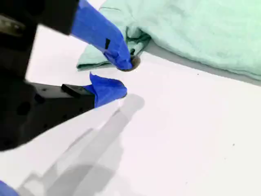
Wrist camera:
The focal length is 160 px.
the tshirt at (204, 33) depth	13.9 centimetres
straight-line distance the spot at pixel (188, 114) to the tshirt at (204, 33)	7.5 centimetres
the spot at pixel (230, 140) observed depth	10.1 centimetres
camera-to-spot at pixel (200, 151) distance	10.4 centimetres
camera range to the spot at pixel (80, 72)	18.1 centimetres
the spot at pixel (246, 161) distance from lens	9.2 centimetres
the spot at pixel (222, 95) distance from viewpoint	11.6 centimetres
